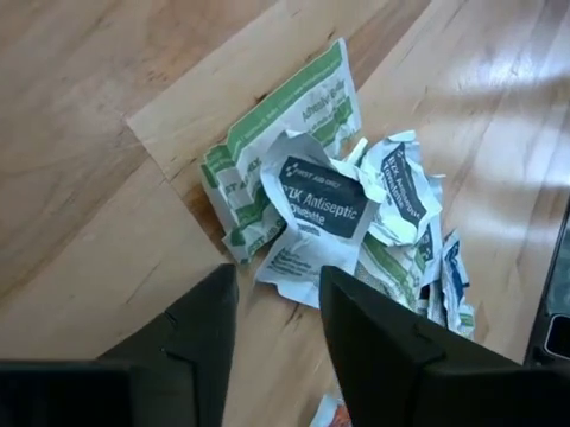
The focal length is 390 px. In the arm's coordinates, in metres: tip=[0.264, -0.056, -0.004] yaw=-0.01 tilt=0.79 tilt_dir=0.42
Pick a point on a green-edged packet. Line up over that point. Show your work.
Green-edged packet: at (272, 131)
Going straight down, the gripper lands at: (264, 281)
Gap right in the image: about 0.001 m
Gap up in the image: about 0.043 m
Image right, in the arm's axes = (cos(yaw), sin(yaw)) = (cos(-0.01), sin(-0.01)) = (1.000, -0.010)
Image up, in the arm's axes = (-sin(yaw), cos(yaw)) = (0.010, 1.000)
Move = gap right * image right + gap up * image up = 0.001 * (1.000, -0.010) + 0.043 * (0.010, 1.000) = (0.001, 0.043) m
Target = tip + move = (0.264, -0.056) + (0.001, 0.043) = (0.265, -0.013) m
Distance to move = sqrt(0.001^2 + 0.043^2) = 0.043 m
Already lined up (within 0.02 m)? 0.043 >= 0.02, so no
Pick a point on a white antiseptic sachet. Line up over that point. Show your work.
White antiseptic sachet: at (315, 208)
Going straight down, the gripper lands at: (264, 281)
Gap right in the image: about 0.019 m
Gap up in the image: about 0.021 m
Image right, in the arm's axes = (cos(yaw), sin(yaw)) = (cos(-0.01), sin(-0.01)) = (1.000, -0.010)
Image up, in the arm's axes = (-sin(yaw), cos(yaw)) = (0.010, 1.000)
Move = gap right * image right + gap up * image up = 0.019 * (1.000, -0.010) + 0.021 * (0.010, 1.000) = (0.019, 0.021) m
Target = tip + move = (0.264, -0.056) + (0.019, 0.021) = (0.283, -0.035) m
Distance to move = sqrt(0.019^2 + 0.021^2) = 0.028 m
Already lined up (within 0.02 m)? 0.028 >= 0.02, so no
